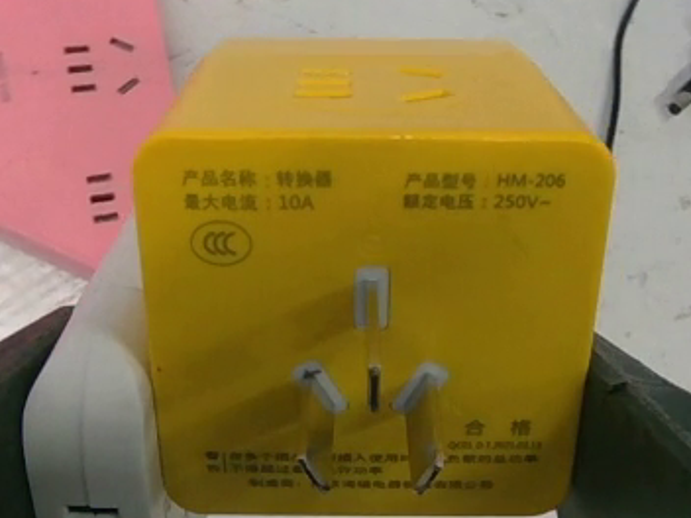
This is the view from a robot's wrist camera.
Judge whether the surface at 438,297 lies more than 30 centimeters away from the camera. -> no
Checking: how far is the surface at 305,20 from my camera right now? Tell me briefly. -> 31.7 centimeters or so.
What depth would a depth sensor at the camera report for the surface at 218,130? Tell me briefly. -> Somewhere near 9.9 centimeters.
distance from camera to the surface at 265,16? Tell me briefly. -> Approximately 31.4 centimeters.
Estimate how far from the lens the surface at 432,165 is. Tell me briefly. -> Somewhere near 10.1 centimeters.
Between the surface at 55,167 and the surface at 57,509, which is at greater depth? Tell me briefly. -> The surface at 55,167.
